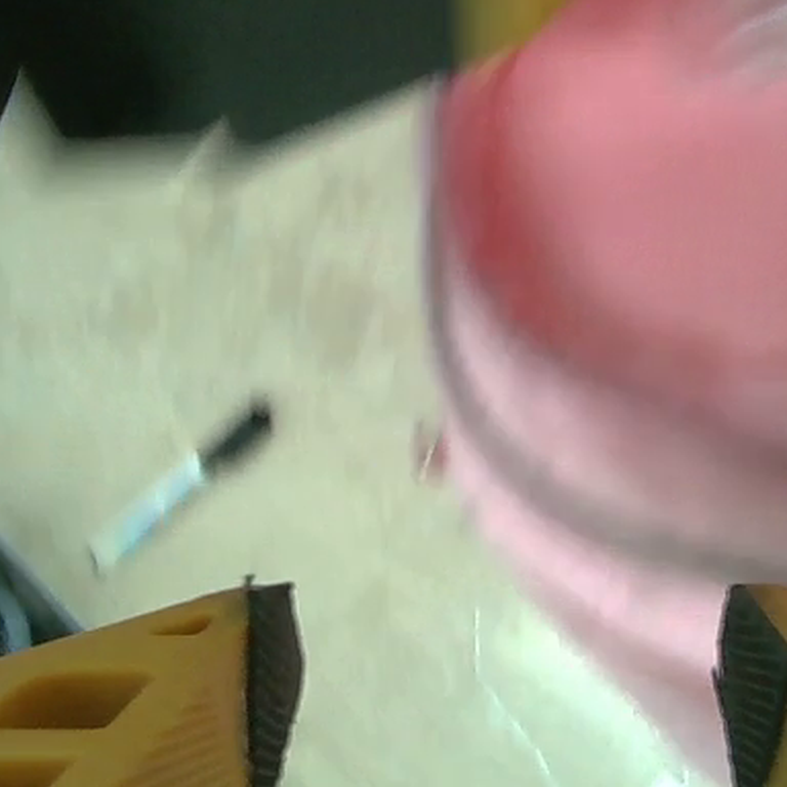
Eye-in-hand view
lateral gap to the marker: Left: 166 millimetres
